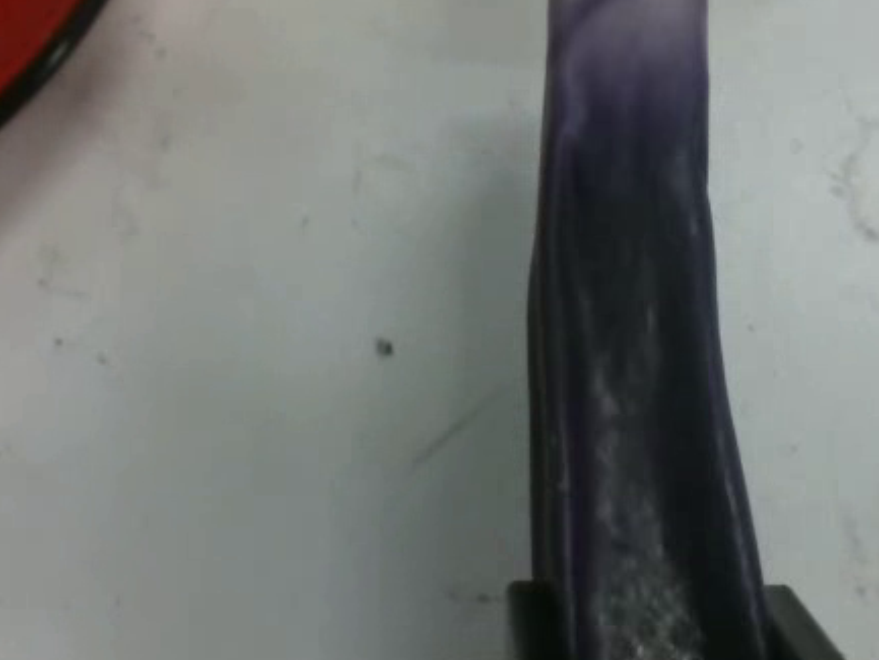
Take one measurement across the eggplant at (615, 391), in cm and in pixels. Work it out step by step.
Physical span ≈ 2.9 cm
Edge pixels: (531, 399), (723, 381)
Span in the image = √((723 - 531)² + (399 - 381)²) = 193 px
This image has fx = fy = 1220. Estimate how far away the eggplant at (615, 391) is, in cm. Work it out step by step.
Depth = focal length × physical span / span in the image = 1220 × 2.9 / 193 = 18.3 cm
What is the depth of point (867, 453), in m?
0.27
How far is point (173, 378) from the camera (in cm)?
28.2
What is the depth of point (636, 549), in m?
0.17
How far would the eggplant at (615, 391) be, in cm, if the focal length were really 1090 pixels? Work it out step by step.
Depth = focal length × physical span / span in the image = 1090 × 2.9 / 193 = 16.4 cm
